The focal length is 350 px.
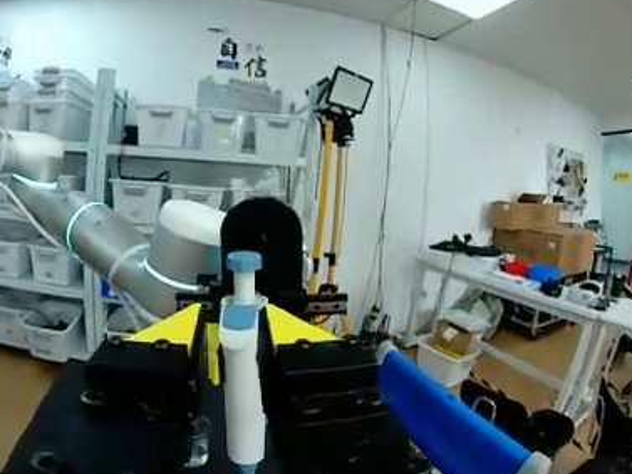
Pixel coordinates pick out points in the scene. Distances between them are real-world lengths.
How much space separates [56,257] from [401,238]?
2.527 m

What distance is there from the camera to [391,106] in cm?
271.4

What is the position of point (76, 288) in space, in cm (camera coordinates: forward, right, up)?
(164.3, -131.0, -34.5)

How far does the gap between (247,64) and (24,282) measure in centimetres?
209.2

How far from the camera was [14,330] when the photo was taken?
1.510 meters

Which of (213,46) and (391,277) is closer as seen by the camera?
(213,46)

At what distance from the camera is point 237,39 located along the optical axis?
7.240 feet

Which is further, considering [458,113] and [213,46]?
[458,113]

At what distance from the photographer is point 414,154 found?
286.2 centimetres

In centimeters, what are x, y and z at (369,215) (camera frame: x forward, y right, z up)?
(275.8, 42.3, 16.2)

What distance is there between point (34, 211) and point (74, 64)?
212.7cm

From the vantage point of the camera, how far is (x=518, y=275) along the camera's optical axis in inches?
76.92

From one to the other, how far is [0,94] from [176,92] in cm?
120.1

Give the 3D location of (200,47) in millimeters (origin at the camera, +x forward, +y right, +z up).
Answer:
(2124, -774, 1326)

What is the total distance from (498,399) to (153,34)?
2.836 metres

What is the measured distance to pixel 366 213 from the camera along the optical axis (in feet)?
9.003

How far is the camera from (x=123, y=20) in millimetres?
1889

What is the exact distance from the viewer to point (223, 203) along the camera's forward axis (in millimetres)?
1839

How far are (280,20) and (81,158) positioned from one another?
5.804ft

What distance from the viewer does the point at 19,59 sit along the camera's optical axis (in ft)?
5.372

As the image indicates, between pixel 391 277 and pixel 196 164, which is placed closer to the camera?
pixel 196 164

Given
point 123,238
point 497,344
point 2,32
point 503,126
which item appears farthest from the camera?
point 503,126

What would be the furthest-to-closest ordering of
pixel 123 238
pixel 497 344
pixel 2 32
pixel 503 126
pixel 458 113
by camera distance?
pixel 503 126, pixel 458 113, pixel 497 344, pixel 2 32, pixel 123 238
